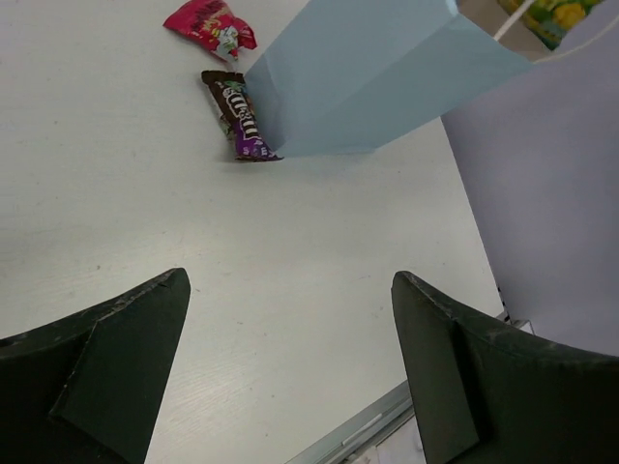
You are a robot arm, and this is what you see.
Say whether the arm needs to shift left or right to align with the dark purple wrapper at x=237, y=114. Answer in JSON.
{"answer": "left"}
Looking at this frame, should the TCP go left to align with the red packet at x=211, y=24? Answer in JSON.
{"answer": true}
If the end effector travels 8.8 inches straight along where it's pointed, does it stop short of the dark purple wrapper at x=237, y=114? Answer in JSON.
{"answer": true}
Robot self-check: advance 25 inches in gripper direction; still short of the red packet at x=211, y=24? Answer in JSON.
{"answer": false}
